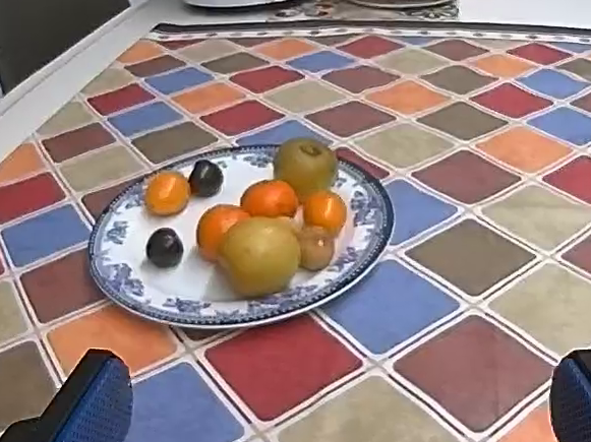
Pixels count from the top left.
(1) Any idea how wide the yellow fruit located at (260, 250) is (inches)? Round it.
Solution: 2 in
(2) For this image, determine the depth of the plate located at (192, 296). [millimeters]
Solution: 383 mm
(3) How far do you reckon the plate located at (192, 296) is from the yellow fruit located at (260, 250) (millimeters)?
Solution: 58 mm
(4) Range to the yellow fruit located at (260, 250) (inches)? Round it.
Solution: 14 in
